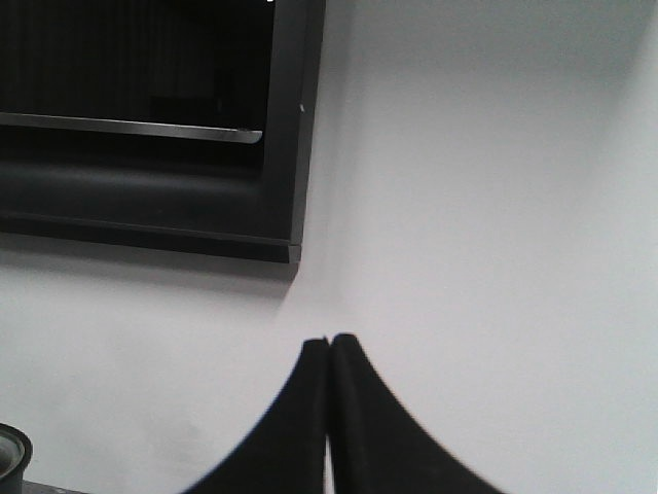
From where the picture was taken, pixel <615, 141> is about 55.1cm away.
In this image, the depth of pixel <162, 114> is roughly 57.4cm.
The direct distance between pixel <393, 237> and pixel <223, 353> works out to 24.4cm.
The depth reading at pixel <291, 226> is 52.4cm.
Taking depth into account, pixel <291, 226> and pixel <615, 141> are 36.3cm apart.
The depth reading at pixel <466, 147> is 56.9cm.
